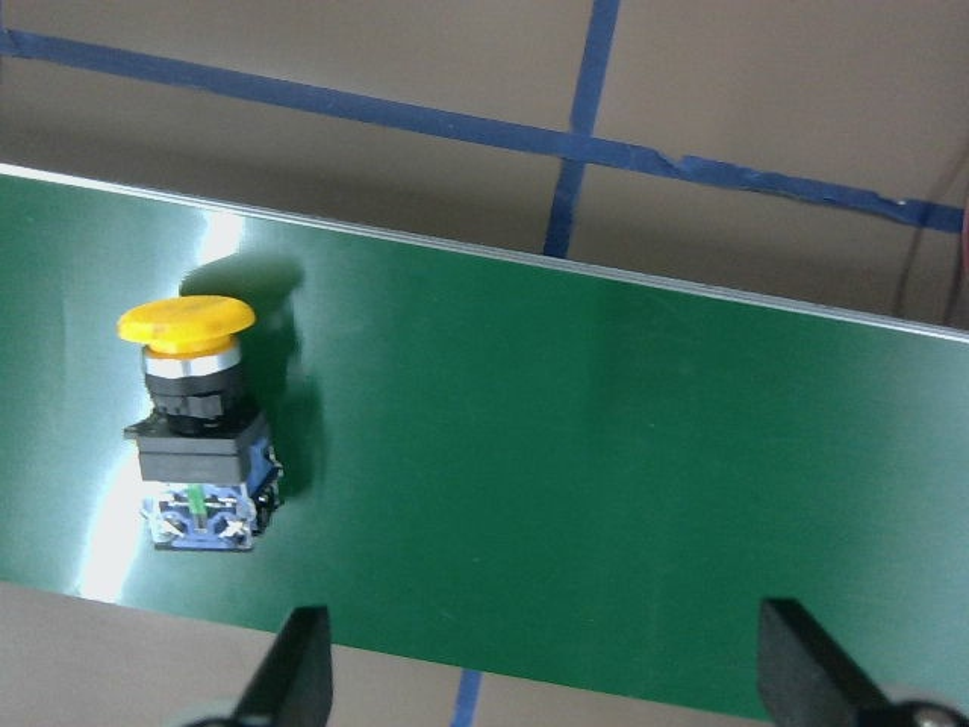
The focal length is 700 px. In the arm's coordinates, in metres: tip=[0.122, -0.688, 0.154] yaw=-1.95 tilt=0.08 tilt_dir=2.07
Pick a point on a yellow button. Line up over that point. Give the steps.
Yellow button: pixel (186, 326)
Going straight down, the gripper lands at: (535, 490)
Error right in the picture ≈ -0.100 m
Error up in the picture ≈ 0.062 m
Picture right, in the arm's axes = (cos(yaw), sin(yaw)) = (cos(-1.95), sin(-1.95)) = (-0.370, -0.929)
Picture up, in the arm's axes = (-sin(yaw), cos(yaw)) = (0.929, -0.370)
Move = error right · picture right + error up · picture up = -0.100 · (-0.370, -0.929) + 0.062 · (0.929, -0.370) = (0.095, 0.070) m
Goal = tip + move = (0.122, -0.688) + (0.095, 0.070) = (0.217, -0.618) m
Distance to move = √(0.095² + 0.070²) = 0.118 m
Lined up before the move (within 0.02 m)? 0.118 ≥ 0.02, so no
